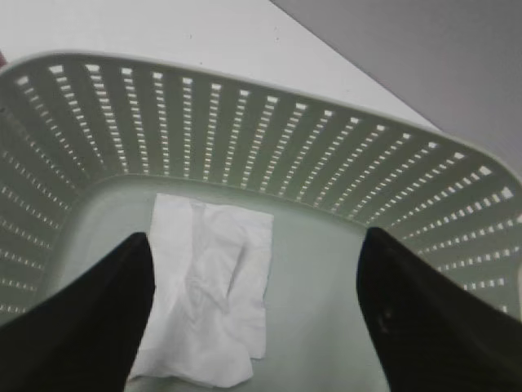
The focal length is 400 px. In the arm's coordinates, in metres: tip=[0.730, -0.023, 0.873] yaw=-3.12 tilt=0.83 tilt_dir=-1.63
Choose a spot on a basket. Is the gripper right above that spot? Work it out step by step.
Basket: pixel (103, 132)
Where the gripper would land: (240, 299)
Gap right in the picture ≈ -0.065 m
Gap up in the picture ≈ 0.068 m
Picture right, in the arm's axes = (cos(yaw), sin(yaw)) = (cos(-3.12), sin(-3.12)) = (-1.000, -0.022)
Picture up, in the arm's axes = (-sin(yaw), cos(yaw)) = (0.022, -1.000)
Move = gap right × picture right + gap up × picture up = -0.065 × (-1.000, -0.022) + 0.068 × (0.022, -1.000) = (0.066, -0.067) m
Goal = tip + move = (0.730, -0.023) + (0.066, -0.067) = (0.796, -0.090) m
Length of the move = √(0.066² + (-0.067)²) = 0.094 m
Lined up (within 0.02 m)? 0.094 ≥ 0.02, so no
